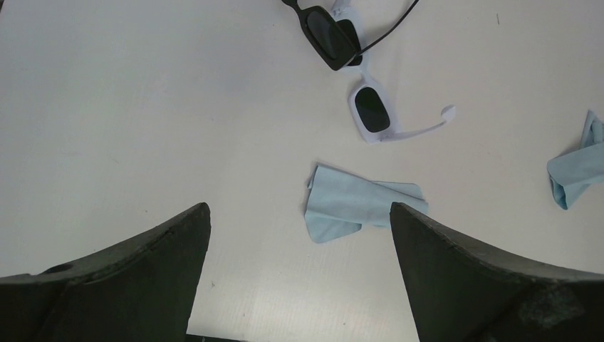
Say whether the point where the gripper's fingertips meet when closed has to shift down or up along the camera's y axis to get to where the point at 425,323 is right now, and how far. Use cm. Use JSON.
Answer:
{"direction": "down", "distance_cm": 3.5}

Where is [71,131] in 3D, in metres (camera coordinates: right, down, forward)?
(-0.207, -0.037, 0.270)

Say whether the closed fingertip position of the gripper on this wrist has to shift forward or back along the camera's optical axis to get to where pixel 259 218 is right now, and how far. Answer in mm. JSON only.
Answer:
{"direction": "forward", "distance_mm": 157}

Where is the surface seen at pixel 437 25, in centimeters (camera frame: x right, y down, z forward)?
(15.6, -17.3, 35.6)

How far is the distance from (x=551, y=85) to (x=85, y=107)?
0.533m

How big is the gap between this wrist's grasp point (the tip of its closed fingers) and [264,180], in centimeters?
16.3

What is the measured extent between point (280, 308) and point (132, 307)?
25.1 centimetres

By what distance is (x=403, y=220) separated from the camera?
0.130 metres

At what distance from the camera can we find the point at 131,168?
280mm

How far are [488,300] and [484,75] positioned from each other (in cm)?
37.8

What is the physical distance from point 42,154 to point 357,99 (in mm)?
299

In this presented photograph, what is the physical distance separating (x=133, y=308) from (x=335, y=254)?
26.0 centimetres

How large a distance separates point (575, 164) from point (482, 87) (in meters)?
0.159

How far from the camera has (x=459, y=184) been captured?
35.9 cm

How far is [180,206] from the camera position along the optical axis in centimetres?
29.0

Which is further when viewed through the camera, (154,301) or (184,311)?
(184,311)

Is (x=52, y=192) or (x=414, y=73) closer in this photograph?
(x=52, y=192)

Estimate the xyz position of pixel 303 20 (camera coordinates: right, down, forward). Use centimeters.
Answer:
(-0.1, -15.5, 30.9)

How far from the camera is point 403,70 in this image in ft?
1.131

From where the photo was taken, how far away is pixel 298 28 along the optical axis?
1.042 feet

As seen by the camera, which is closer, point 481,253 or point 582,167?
point 481,253

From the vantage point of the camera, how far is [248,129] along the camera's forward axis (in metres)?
0.305

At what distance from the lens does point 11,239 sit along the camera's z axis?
25.9 cm

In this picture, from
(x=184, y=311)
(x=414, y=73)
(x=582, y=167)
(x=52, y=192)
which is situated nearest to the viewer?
(x=184, y=311)

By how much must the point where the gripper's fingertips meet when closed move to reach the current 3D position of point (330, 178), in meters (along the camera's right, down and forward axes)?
(0.029, -0.012, 0.171)

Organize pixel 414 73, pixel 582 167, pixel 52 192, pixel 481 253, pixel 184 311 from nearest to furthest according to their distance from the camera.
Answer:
pixel 481 253, pixel 184 311, pixel 52 192, pixel 414 73, pixel 582 167

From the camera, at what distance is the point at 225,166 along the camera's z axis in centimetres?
29.9
